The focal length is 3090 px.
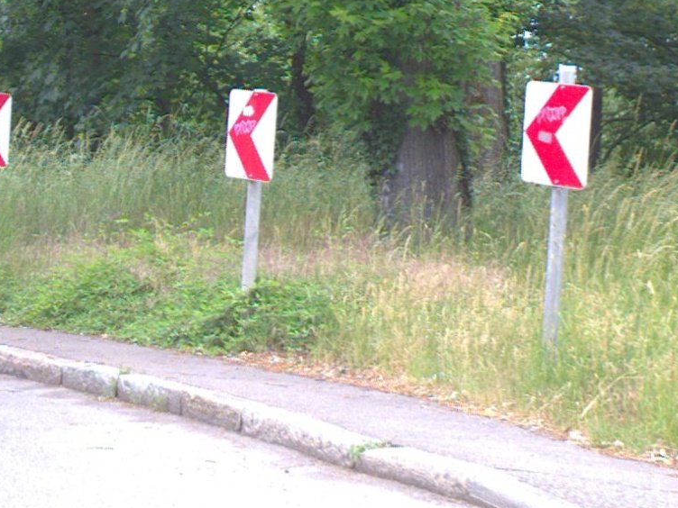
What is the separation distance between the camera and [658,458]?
13.4 m

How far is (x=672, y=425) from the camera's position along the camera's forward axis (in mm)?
13610

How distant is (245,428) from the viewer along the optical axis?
1432 centimetres

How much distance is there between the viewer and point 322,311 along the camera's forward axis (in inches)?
676

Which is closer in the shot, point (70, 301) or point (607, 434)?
point (607, 434)

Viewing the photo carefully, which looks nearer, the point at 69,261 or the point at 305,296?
the point at 305,296

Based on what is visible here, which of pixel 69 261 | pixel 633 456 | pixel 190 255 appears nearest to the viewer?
pixel 633 456

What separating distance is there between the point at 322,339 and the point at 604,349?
2999mm

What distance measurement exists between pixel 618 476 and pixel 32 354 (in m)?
5.59

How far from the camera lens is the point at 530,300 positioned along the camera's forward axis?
16.3 m

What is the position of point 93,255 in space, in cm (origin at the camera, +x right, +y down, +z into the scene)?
(-161, 1, 2023)

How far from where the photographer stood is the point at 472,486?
1201 cm

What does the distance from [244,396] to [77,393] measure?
5.39 ft

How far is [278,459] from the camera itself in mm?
13405

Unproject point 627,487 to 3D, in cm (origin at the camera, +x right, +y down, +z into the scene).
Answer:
(110, 89, 1193)

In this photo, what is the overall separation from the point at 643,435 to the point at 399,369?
2744mm

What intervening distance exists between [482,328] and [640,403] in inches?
81.7

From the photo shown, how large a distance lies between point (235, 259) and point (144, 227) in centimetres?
398

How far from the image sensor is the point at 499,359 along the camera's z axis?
15476 mm

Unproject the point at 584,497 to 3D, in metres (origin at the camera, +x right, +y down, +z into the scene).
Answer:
(0.90, 0.89, 11.42)

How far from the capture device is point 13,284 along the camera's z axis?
20.8 metres

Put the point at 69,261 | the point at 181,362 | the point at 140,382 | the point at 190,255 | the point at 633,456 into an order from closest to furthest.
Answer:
the point at 633,456 → the point at 140,382 → the point at 181,362 → the point at 190,255 → the point at 69,261

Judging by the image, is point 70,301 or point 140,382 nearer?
point 140,382
